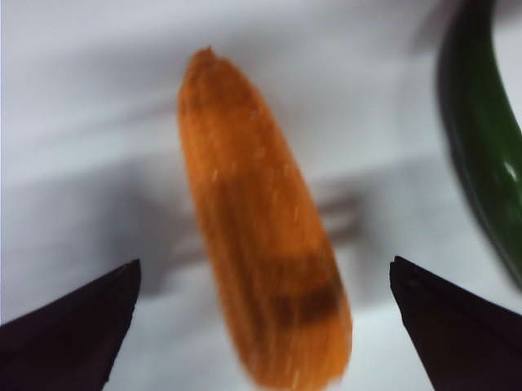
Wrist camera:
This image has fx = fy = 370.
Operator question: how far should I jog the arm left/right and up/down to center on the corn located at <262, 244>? 0.2 cm left and 1.1 cm up to line up with the corn located at <262, 244>.
